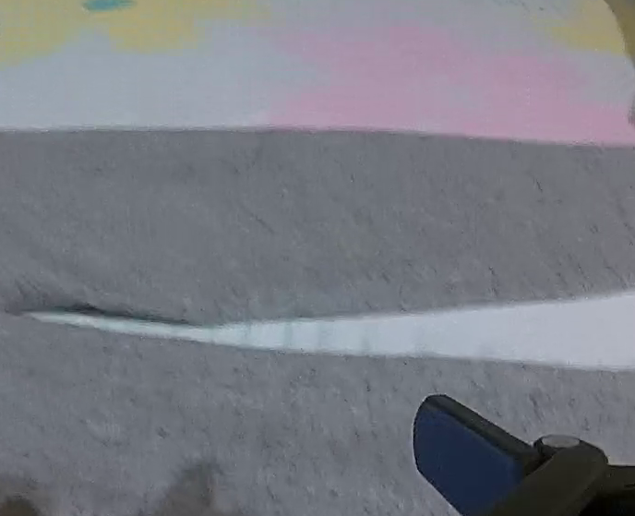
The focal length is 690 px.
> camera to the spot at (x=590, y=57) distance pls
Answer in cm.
60cm
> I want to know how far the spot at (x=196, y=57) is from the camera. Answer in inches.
22in
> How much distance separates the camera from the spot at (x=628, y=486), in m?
0.08m
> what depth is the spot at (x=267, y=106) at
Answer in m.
0.52m
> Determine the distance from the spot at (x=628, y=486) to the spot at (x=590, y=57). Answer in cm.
60cm
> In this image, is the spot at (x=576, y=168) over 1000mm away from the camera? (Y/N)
N
